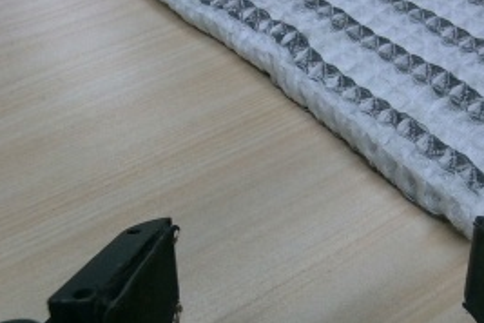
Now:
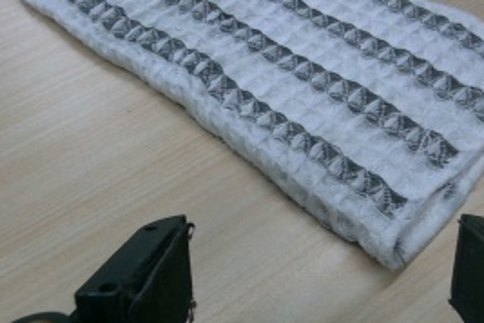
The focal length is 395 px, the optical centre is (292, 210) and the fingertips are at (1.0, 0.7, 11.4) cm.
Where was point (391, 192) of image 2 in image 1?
[477, 172]
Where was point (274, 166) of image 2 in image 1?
[364, 136]
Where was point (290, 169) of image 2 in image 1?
[381, 141]
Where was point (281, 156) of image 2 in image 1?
[371, 128]
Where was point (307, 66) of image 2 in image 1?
[390, 47]
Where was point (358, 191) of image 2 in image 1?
[446, 167]
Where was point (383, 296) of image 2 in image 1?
[459, 273]
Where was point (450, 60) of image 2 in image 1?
out of view
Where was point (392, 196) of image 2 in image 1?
[477, 176]
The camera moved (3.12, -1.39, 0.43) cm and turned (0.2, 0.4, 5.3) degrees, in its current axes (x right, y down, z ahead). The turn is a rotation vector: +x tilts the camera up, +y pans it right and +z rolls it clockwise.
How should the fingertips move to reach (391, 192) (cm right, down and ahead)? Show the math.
In image 1: (477, 172)
Lens distortion: small
Corrected for the turn = (477, 172) rotated by (-0.2, -0.4, -5.3) degrees = (469, 157)
Disparity in x = 469 - 391 = 78 px
Pixels from centre = 469 - 292 = 177 px
Depth = (focal length × move right - pixels from centre × move ahead) / disparity = (395 × 3.12 - 177 × 0.43) / 78 = (1232.4 - 76.11) / 78 = 1156.29 / 78 = 14.8 cm
Right of the camera = (x - centre x) × depth / focal length = (391 - 292) × 14.8 / 395 = 3.7 cm
Down from the camera = (y - centre y) × depth / focal length = (192 - 210) × 14.8 / 395 = -0.7 cm
From the fingertips = (right, down, depth) - fingertips = (3.7, -0.7, 14.8) - (1.0, 0.7, 11.4) = (2.7, -1.4, 3.4) cm
Between the fingers? no
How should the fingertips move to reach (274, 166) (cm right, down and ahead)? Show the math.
In image 1: (364, 136)
Lens distortion: small
Corrected for the turn = (364, 136) rotated by (-0.2, -0.4, -5.3) degrees = (354, 131)
Disparity in x = 354 - 274 = 80 px
Pixels from centre = 354 - 292 = 62 px
Depth = (focal length × move right - pixels from centre × move ahead) / disparity = (395 × 3.12 - 62 × 0.43) / 80 = (1232.4 - 26.66) / 80 = 1205.74 / 80 = 15.1 cm
Right of the camera = (x - centre x) × depth / focal length = (274 - 292) × 15.1 / 395 = -0.7 cm
Down from the camera = (y - centre y) × depth / focal length = (166 - 210) × 15.1 / 395 = -1.7 cm
From the fingertips = (right, down, depth) - fingertips = (-0.7, -1.7, 15.1) - (1.0, 0.7, 11.4) = (-1.7, -2.4, 3.7) cm
Between the fingers? no
